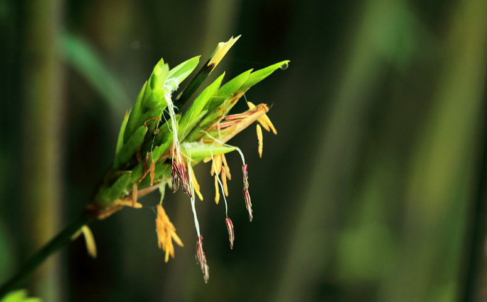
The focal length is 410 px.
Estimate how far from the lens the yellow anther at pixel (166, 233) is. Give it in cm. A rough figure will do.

~7 cm.

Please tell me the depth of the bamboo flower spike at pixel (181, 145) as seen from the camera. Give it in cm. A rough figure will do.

~6 cm.

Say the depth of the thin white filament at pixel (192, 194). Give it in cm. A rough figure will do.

~6 cm.

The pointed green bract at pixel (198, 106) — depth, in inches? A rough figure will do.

~2 in.

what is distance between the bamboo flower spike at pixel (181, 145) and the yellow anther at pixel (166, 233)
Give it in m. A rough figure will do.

~0.02 m.

